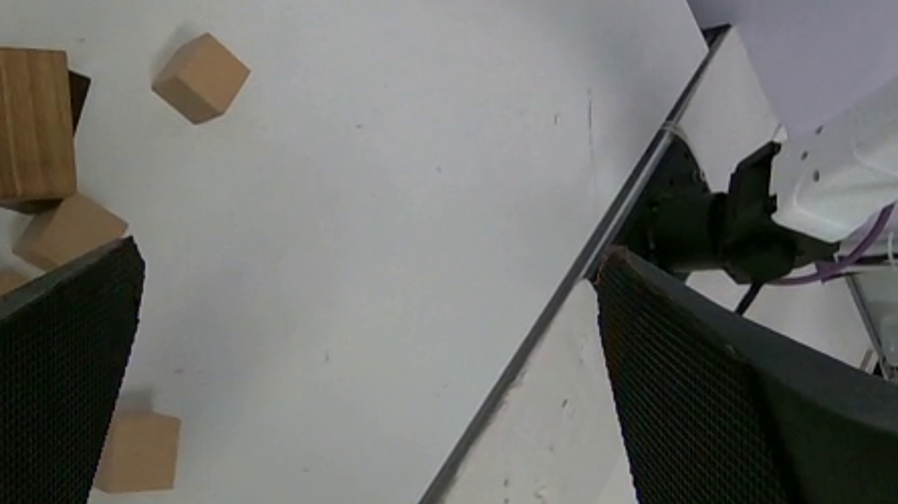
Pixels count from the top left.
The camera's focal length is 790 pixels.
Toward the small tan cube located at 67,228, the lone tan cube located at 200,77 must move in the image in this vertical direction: down.
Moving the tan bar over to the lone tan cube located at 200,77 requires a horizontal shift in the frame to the right.
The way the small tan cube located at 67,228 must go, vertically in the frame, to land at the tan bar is up.
